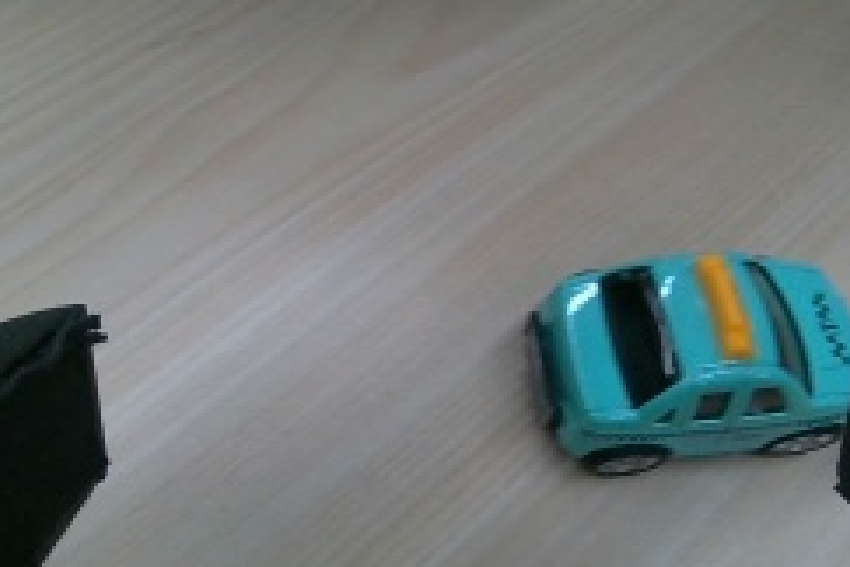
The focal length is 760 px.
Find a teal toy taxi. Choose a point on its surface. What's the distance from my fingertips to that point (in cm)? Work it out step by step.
Where the fingertips would meet: pixel (471, 337), depth ≈ 11.2 cm
Teal toy taxi: pixel (694, 351), depth ≈ 13.3 cm
Forward = object depth − fingertip depth = 13.3 − 11.2 = 2.1 cm
Right of the fingertips ≈ 4.1 cm
Down from the fingertips ≈ 0.4 cm
Total distance = √(forward² + right² + down²) = √(2.1² + 4.1² + 0.4²) = 4.6 cm
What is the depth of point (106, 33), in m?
0.223
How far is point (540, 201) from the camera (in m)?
0.191
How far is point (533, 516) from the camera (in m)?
0.152
